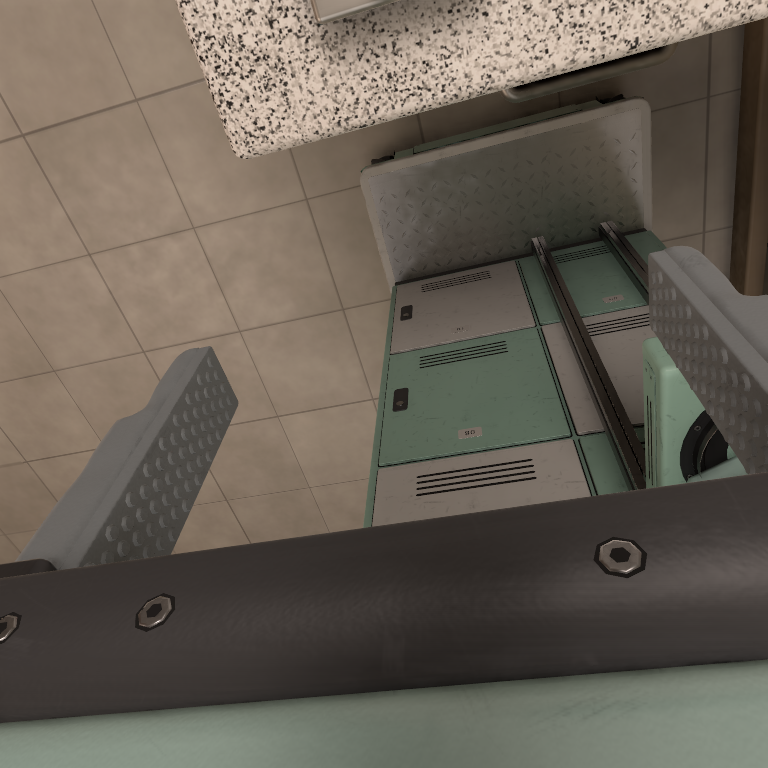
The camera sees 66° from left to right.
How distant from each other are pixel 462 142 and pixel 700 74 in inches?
20.62

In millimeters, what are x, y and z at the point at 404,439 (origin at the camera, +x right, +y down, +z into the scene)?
(29, 79, 834)

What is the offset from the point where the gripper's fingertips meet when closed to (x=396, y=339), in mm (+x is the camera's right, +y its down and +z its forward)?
(13, -70, 937)

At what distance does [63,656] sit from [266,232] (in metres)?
1.47

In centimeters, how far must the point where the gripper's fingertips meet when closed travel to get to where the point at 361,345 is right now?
147.3

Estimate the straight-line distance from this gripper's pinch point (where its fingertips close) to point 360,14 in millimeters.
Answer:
394

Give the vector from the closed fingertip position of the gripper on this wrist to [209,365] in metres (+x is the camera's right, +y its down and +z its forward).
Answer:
(-0.056, 0.008, 0.002)

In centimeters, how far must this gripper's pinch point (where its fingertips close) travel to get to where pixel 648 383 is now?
37.4

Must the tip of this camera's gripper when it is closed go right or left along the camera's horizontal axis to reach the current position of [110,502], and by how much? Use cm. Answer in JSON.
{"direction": "left", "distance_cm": 6.1}

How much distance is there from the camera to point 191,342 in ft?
5.41

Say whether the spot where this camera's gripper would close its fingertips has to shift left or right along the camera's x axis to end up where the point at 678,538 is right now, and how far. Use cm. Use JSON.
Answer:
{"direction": "right", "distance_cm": 1.9}

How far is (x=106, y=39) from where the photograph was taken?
4.076 ft

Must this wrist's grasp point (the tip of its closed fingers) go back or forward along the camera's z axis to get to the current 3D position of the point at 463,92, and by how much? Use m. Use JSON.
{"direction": "forward", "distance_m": 0.315}

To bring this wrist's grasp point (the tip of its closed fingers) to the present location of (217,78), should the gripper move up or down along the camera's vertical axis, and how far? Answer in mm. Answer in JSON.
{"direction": "up", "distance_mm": 234}

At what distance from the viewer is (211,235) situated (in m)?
1.47

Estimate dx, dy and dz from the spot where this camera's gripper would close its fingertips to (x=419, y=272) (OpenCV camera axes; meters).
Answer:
(0.070, -0.239, 1.167)

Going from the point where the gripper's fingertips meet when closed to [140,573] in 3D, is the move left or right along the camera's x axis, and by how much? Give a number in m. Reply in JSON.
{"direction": "left", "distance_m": 0.040}

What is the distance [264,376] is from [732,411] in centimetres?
164.7

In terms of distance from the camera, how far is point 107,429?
184.9cm

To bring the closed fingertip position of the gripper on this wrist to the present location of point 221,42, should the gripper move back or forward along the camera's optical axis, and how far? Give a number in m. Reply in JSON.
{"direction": "forward", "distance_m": 0.306}
